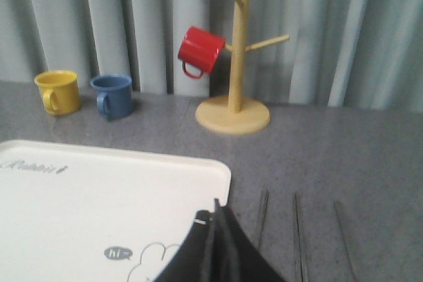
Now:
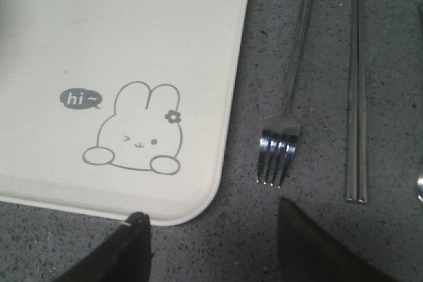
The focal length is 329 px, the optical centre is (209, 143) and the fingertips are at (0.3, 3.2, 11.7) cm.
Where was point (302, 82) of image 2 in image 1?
[264, 245]
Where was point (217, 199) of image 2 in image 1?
out of view
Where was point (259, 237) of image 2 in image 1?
out of view
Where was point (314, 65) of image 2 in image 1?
[271, 234]
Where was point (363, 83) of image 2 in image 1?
[303, 246]
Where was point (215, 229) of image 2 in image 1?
out of view
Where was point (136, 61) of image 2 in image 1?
[157, 229]
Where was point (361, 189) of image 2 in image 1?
out of view
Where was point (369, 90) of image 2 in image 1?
[308, 251]
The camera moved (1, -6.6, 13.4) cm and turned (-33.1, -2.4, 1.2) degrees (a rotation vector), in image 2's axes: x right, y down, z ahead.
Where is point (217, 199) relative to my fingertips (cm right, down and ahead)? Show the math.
Same point in image 1: out of view, so can't triangulate
Depth ≈ 21.5 cm
Right of the camera = (x - centre x) * depth / focal length = (217 - 209) * 21.5 / 329 = 0.5 cm
Down from the camera = (y - centre y) * depth / focal length = (199 - 143) * 21.5 / 329 = 3.7 cm
Offset = (right, down, depth) - fingertips = (0.5, 3.7, 21.5) - (0.3, 3.2, 11.7) = (0.2, 0.5, 9.8) cm
Between the fingers? no
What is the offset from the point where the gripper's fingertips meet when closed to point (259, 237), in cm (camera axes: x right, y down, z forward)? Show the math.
Same point in image 1: out of view, so can't triangulate
Depth ≈ 20.5 cm
Right of the camera = (x - centre x) * depth / focal length = (259 - 209) * 20.5 / 329 = 3.1 cm
Down from the camera = (y - centre y) * depth / focal length = (237 - 143) * 20.5 / 329 = 5.9 cm
Offset = (right, down, depth) - fingertips = (3.1, 5.9, 20.5) - (0.3, 3.2, 11.7) = (2.8, 2.7, 8.8) cm
Between the fingers? no
